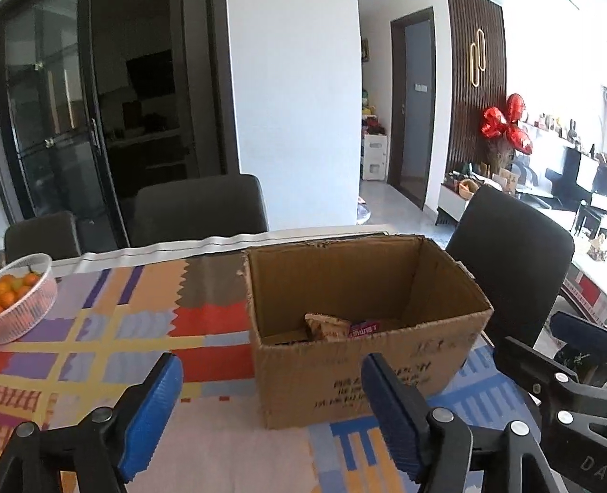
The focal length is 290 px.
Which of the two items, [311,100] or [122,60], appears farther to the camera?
[122,60]

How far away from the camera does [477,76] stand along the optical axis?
6.124 ft

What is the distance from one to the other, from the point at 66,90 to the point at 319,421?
1835mm

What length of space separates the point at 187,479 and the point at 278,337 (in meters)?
0.227

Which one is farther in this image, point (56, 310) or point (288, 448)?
point (56, 310)

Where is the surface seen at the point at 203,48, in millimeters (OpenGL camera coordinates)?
(-447, 992, -1138)

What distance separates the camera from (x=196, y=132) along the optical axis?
142.4 centimetres

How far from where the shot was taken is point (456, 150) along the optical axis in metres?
2.274

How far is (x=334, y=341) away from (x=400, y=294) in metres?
0.228

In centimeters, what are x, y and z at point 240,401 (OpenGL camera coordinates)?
(-7.3, -18.7, -31.1)

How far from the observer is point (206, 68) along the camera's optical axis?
3.919 ft

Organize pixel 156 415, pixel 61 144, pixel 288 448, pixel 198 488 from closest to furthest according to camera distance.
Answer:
pixel 156 415 < pixel 198 488 < pixel 288 448 < pixel 61 144

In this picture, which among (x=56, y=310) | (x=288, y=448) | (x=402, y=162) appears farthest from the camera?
(x=402, y=162)

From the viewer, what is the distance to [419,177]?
3.282m

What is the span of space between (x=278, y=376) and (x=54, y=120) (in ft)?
5.979

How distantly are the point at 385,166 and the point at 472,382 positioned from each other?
3609 mm

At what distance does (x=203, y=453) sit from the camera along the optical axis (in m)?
0.245

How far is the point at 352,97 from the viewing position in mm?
1281

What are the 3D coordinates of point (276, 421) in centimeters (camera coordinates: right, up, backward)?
(-2.5, -18.2, -26.6)

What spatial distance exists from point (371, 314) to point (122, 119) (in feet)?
12.113

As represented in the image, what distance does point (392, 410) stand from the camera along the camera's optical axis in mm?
82

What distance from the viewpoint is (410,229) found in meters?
2.494

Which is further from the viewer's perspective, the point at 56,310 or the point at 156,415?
the point at 56,310
